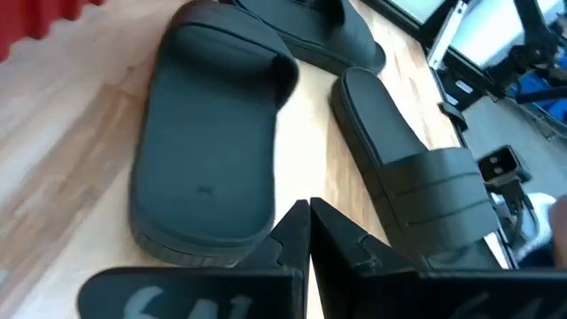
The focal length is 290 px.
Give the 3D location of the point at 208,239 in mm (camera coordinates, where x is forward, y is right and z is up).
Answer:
(134, -36, -36)

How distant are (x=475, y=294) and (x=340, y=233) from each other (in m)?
0.041

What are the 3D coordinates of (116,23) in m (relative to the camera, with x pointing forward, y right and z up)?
(0.234, -0.139, 0.115)

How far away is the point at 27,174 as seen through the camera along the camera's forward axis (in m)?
0.142

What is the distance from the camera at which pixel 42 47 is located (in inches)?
7.39

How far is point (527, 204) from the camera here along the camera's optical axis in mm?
343

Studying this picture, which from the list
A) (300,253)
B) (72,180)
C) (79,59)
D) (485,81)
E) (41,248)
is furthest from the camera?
(485,81)

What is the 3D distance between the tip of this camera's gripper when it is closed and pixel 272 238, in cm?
3.9

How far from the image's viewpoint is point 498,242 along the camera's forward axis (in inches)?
12.89

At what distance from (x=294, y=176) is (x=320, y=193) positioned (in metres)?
0.025

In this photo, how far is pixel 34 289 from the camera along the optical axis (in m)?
0.119

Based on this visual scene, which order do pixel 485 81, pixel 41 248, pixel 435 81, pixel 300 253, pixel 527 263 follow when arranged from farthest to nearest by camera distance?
pixel 485 81
pixel 435 81
pixel 527 263
pixel 41 248
pixel 300 253

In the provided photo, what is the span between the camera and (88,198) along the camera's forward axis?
14.8cm

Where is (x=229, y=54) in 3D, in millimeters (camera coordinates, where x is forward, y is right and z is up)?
(225, -44, 85)

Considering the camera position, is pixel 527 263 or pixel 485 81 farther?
pixel 485 81

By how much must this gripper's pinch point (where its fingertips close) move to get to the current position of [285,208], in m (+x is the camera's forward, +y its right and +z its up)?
(0.098, -0.010, -0.014)

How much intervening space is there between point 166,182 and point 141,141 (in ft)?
0.093

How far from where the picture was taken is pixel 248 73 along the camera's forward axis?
226 mm

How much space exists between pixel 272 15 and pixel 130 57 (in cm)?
17.3

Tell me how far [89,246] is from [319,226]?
0.390 feet

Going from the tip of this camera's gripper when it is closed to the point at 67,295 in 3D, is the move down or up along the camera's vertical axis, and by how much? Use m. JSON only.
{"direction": "down", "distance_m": 0.038}

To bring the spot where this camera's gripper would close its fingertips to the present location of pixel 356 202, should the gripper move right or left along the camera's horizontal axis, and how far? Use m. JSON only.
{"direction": "right", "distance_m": 0.052}

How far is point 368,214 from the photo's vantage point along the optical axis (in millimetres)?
248

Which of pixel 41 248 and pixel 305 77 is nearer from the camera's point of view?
pixel 41 248

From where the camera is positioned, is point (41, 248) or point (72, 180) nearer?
point (41, 248)

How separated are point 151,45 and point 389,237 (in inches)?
10.03

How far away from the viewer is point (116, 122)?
0.597 feet
